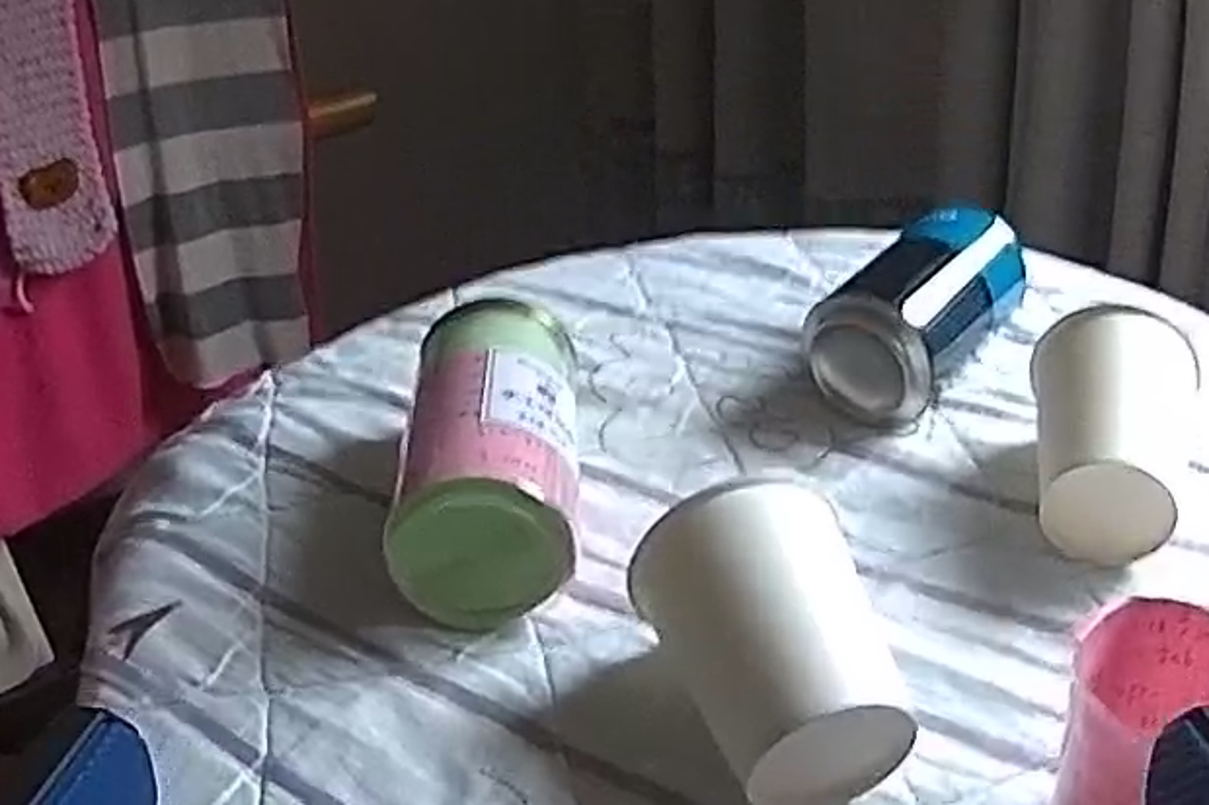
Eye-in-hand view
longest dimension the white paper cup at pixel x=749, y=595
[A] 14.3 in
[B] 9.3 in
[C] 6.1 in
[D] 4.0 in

D

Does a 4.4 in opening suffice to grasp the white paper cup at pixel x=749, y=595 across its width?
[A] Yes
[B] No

A

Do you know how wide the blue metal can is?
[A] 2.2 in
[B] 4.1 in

A

